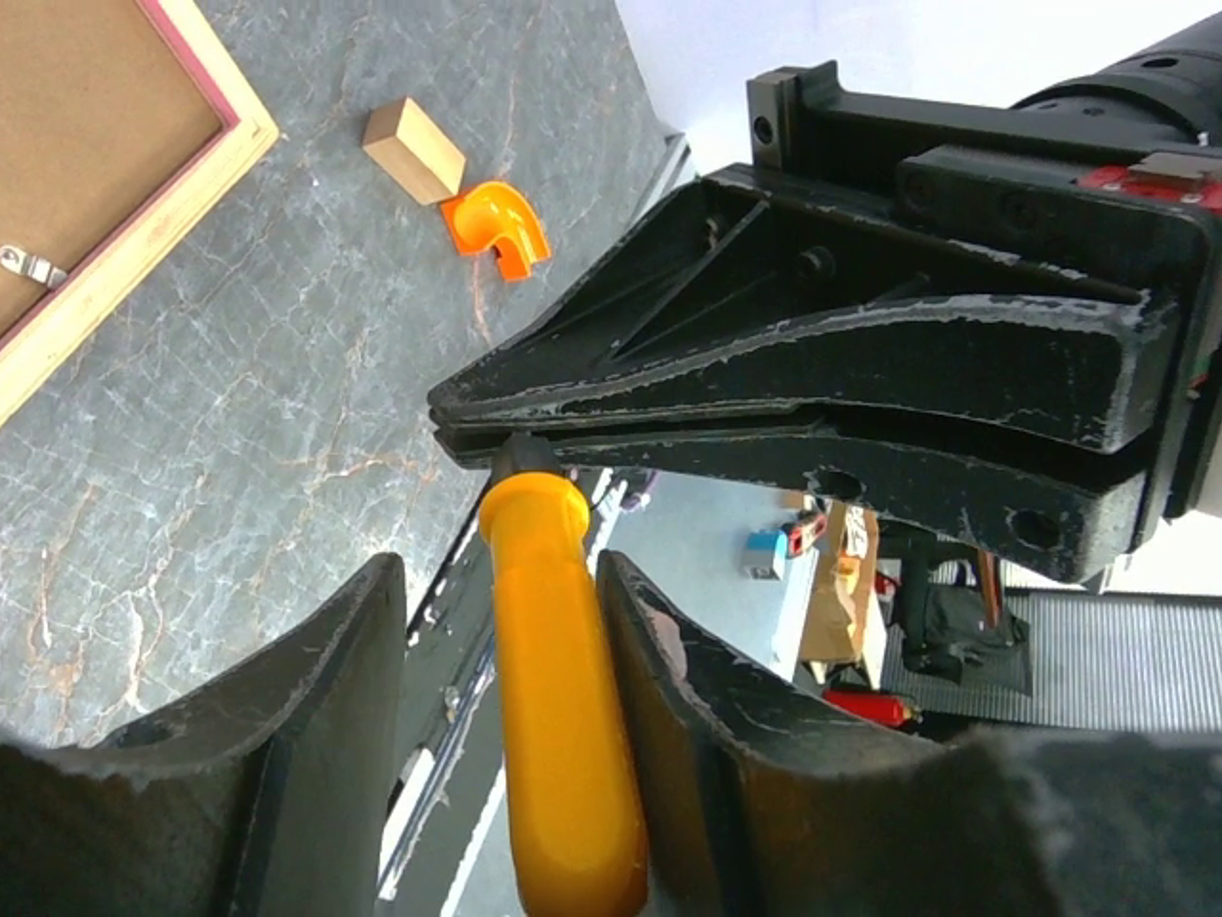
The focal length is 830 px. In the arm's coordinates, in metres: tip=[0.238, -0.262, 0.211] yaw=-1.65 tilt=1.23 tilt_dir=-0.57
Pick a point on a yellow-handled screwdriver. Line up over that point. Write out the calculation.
Yellow-handled screwdriver: pixel (569, 772)
Going straight down, the gripper lands at: (3, 559)
Offset right in the image ≈ -0.035 m (measured in the arm's xy plane; from this camera angle, the point appears right of the landing spot)
Offset up in the image ≈ -0.023 m
Image right, in the arm's axes = (cos(yaw), sin(yaw)) = (cos(-1.65), sin(-1.65)) = (-0.079, -0.997)
Image up, in the arm's axes = (-sin(yaw), cos(yaw)) = (0.997, -0.079)
Move = offset right · image right + offset up · image up = -0.035 · (-0.079, -0.997) + (-0.023) · (0.997, -0.079) = (-0.020, 0.037) m
Goal = tip + move = (0.238, -0.262) + (-0.020, 0.037) = (0.218, -0.225) m
Distance to move = √((-0.020)² + 0.037²) = 0.042 m
Lined up before moving (within 0.02 m)? 0.042 ≥ 0.02, so no
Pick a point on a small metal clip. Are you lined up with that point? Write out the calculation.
Small metal clip: pixel (20, 262)
Going straight down, the gripper lands at: (3, 559)
Offset right in the image ≈ -0.006 m (measured in the arm's xy plane; from this camera angle, the point appears right of the landing spot)
Offset up in the image ≈ 0.096 m
Image right, in the arm's axes = (cos(yaw), sin(yaw)) = (cos(-1.65), sin(-1.65)) = (-0.079, -0.997)
Image up, in the arm's axes = (-sin(yaw), cos(yaw)) = (0.997, -0.079)
Move = offset right · image right + offset up · image up = -0.006 · (-0.079, -0.997) + 0.096 · (0.997, -0.079) = (0.096, -0.002) m
Goal = tip + move = (0.238, -0.262) + (0.096, -0.002) = (0.334, -0.264) m
Distance to move = √(0.096² + (-0.002)²) = 0.096 m
Lined up (within 0.02 m)? 0.096 ≥ 0.02, so no
